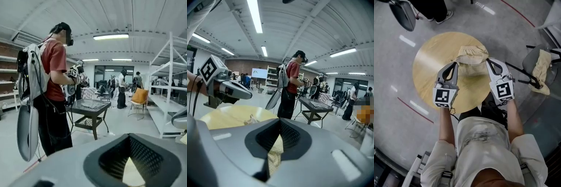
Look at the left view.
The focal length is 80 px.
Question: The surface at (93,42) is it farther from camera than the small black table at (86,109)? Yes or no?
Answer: Yes

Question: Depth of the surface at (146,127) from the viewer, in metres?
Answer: 1.576 metres

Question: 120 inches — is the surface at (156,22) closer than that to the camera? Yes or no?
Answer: Yes

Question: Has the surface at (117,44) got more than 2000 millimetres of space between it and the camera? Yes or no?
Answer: Yes

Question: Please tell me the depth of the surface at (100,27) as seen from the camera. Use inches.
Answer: 96.2 inches

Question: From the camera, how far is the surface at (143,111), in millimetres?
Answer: 2666 millimetres

